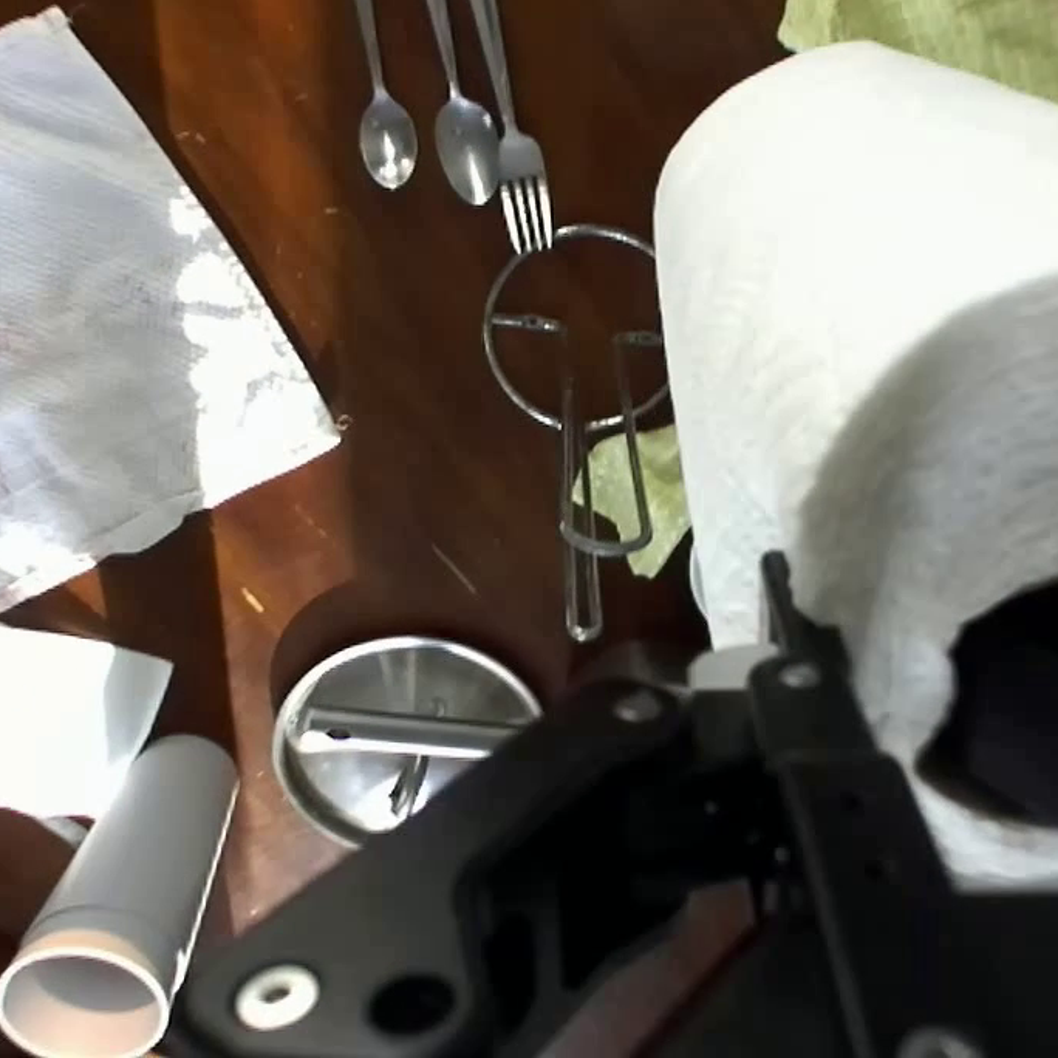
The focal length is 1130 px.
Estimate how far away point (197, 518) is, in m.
0.710
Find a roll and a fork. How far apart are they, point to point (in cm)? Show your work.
Roll: at (87, 986), depth ≈ 64.2 cm
Fork: at (520, 158), depth ≈ 62.7 cm
Offset across the image ≈ 52.5 cm
Depth offset = 64.2 − 62.7 = 1.5 cm
Distance = √(offset across the image² + depth offset²) = √(52.5² + 1.5²) = 52.5 cm
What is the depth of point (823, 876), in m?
0.088
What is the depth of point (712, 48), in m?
0.622
